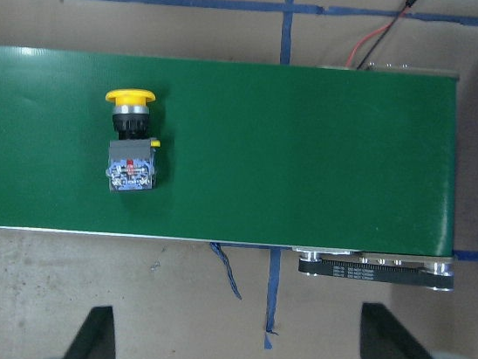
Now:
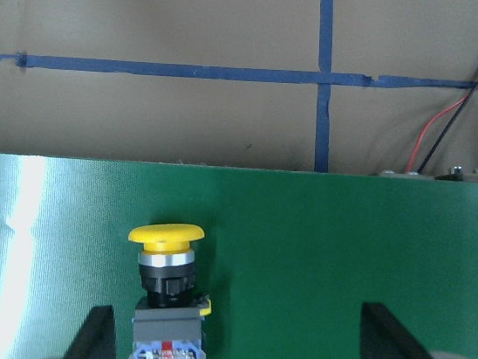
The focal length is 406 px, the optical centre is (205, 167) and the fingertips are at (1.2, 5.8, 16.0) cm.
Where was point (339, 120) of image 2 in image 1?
[298, 39]
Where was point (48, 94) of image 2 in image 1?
[79, 18]
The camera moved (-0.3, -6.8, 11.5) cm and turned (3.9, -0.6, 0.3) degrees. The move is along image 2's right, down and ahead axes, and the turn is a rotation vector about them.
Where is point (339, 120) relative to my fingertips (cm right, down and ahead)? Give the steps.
Match in image 1: (298, 39)
Lens distortion: small
With the camera's turn undone = (298, 39) rotated by (-3.9, 0.6, -0.3) degrees = (300, 68)
Shift in y = 68 − 120 = -52 px
Pixels from centre = 68 − 167 = -99 px
Depth = (focal length × move down − pixels from centre × move ahead) ÷ shift = (406 × (-6.8) − (-99) × 11.5) ÷ (-52) = (-2760.8 − (-1138.5)) ÷ (-52) = -1622.3 ÷ (-52) = 31.2 cm
Right of the camera = (x − centre x) × depth ÷ focal length = (339 − 205) × 31.2 ÷ 406 = 10.3 cm
Down from the camera = (y − centre y) × depth ÷ focal length = (120 − 167) × 31.2 ÷ 406 = -3.6 cm
Offset = (right, down, depth) − fingertips = (10.3, -3.6, 31.2) − (1.2, 5.8, 16.0) = (9.1, -9.4, 15.2) cm
Is that point where the fingertips would close? no
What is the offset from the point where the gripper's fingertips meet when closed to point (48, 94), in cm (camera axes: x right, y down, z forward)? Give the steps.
Match in image 1: (79, 18)
Lens distortion: small
With the camera's turn undone = (79, 18) rotated by (-3.9, 0.6, -0.3) degrees = (86, 50)
Shift in y = 50 − 94 = -44 px
Pixels from centre = 50 − 167 = -117 px
Depth = (focal length × move down − pixels from centre × move ahead) ÷ shift = (406 × (-6.8) − (-117) × 11.5) ÷ (-44) = (-2760.8 − (-1345.5)) ÷ (-44) = -1415.3 ÷ (-44) = 32.2 cm
Right of the camera = (x − centre x) × depth ÷ focal length = (48 − 205) × 32.2 ÷ 406 = -12.5 cm
Down from the camera = (y − centre y) × depth ÷ focal length = (94 − 167) × 32.2 ÷ 406 = -5.8 cm
Offset = (right, down, depth) − fingertips = (-12.5, -5.8, 32.2) − (1.2, 5.8, 16.0) = (-13.7, -11.6, 16.2) cm
Is that point where the fingertips would close? no
